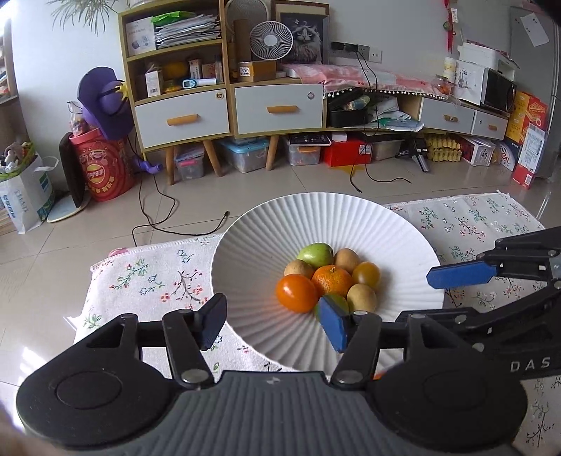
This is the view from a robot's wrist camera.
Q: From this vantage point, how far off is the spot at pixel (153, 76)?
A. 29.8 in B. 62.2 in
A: A
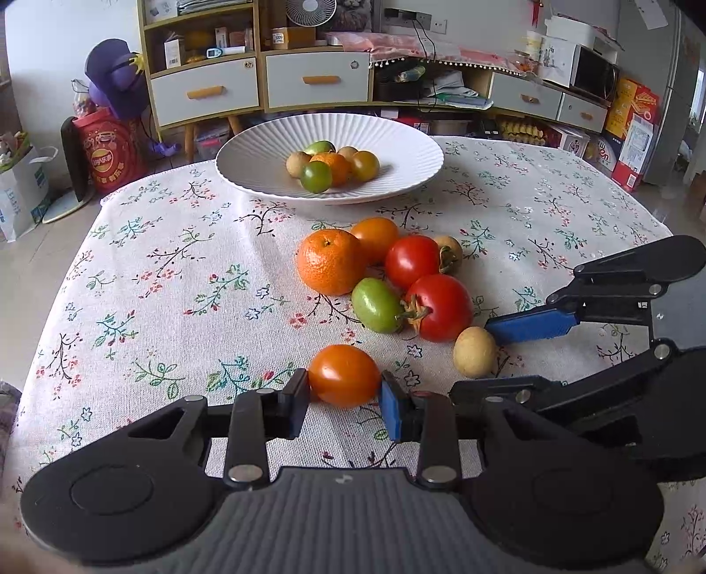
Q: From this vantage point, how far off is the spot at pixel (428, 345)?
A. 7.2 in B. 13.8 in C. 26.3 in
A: A
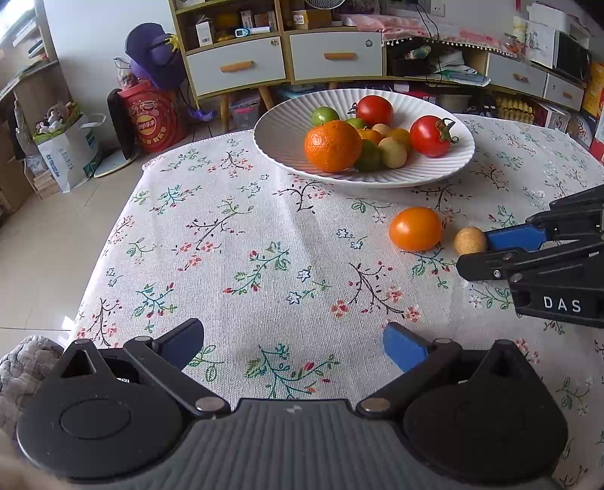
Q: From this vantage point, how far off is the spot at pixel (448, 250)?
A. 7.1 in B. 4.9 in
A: A
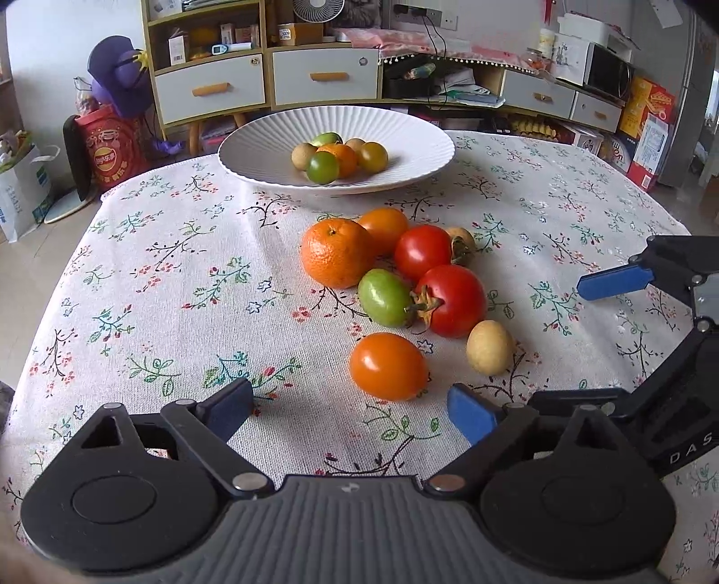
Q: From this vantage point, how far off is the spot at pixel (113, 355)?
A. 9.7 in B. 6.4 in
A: B
